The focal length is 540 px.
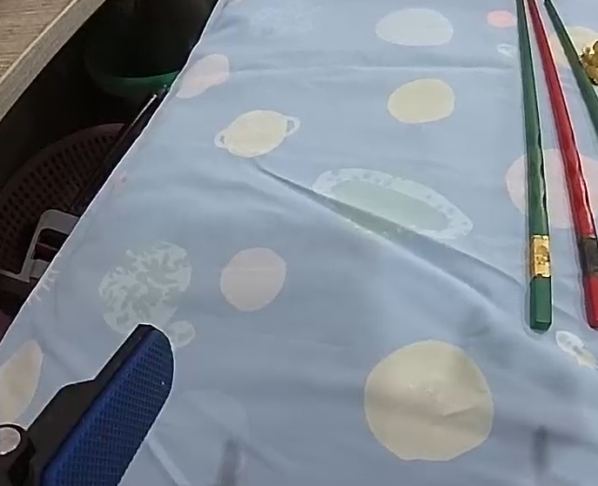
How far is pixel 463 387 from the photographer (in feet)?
0.597

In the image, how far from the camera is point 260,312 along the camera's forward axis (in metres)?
0.221

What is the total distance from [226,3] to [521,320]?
0.331m

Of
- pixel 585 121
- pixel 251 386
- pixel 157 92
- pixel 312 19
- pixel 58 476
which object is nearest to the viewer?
pixel 58 476

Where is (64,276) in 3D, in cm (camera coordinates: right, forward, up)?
(-12.8, 27.3, -2.1)

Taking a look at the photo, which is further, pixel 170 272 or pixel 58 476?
pixel 170 272

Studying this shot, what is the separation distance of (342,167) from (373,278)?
6.4cm

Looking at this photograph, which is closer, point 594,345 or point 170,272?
point 594,345

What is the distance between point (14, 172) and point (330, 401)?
23.35 inches

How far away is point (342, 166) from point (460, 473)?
15.0cm

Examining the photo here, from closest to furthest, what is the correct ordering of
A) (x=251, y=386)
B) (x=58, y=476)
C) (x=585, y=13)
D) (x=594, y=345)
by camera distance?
(x=58, y=476) < (x=594, y=345) < (x=251, y=386) < (x=585, y=13)

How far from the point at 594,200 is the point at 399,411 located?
12.5cm

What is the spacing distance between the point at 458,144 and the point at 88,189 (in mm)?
504

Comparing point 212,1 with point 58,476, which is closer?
point 58,476

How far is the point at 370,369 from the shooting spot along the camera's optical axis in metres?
0.195

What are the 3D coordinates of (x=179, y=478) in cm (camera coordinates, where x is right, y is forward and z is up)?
(-4.7, 18.7, -9.0)

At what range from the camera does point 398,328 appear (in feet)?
0.661

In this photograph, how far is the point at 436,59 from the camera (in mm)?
284

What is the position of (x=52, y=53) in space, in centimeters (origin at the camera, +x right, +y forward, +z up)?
(-16.1, 30.1, 11.2)

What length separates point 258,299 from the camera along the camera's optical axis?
224mm

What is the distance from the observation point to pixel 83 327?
0.793 ft

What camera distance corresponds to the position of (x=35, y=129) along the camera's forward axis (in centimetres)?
65.4

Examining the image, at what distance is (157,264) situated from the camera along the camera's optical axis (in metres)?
0.249
